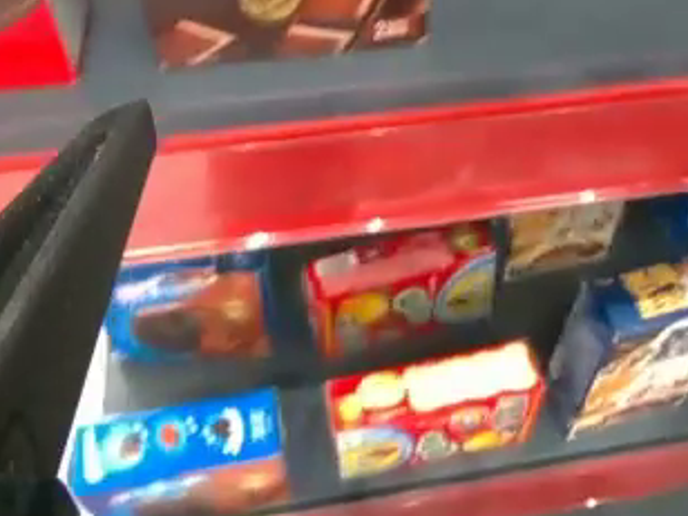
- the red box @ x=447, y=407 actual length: 5.9 inches
